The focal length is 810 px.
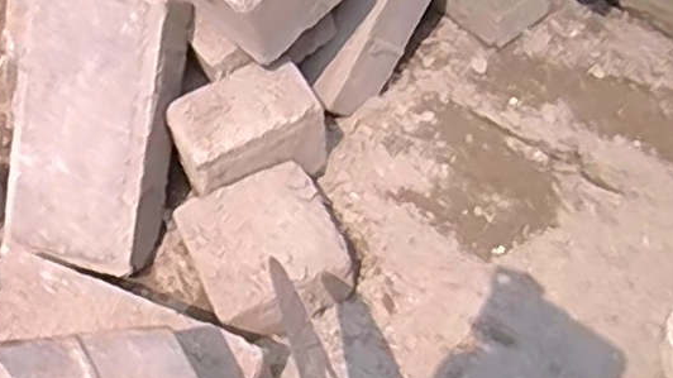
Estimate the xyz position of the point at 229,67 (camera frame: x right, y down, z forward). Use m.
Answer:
(-0.081, -0.090, 0.616)

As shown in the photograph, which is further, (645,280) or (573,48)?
(573,48)

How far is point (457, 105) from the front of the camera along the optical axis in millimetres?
704

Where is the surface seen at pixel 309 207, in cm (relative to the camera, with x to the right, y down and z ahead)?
(-2.0, 1.5, 59.9)

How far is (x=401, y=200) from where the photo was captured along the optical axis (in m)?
0.660

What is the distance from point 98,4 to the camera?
57.0 cm

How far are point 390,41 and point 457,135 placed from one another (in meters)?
0.096

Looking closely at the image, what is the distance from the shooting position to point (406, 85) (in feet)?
2.387

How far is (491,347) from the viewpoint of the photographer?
1.870 ft

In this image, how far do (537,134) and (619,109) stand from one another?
2.91 inches

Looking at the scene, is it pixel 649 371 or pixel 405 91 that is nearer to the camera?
pixel 649 371

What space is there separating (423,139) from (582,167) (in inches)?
5.10

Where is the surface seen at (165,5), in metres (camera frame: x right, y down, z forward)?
(-0.120, -0.126, 0.573)

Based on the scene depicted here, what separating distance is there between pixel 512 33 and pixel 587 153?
0.455ft

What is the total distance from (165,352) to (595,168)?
1.224 ft

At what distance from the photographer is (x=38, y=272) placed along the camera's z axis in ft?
1.834

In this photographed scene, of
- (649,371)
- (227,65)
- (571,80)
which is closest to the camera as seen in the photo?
(649,371)

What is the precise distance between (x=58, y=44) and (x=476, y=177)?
334mm

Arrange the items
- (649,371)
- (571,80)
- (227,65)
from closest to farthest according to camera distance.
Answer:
(649,371) < (227,65) < (571,80)

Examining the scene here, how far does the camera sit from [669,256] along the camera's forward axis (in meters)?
0.589

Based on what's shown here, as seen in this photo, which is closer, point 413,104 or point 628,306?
point 628,306

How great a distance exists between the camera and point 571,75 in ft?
2.316

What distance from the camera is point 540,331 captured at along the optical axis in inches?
22.50
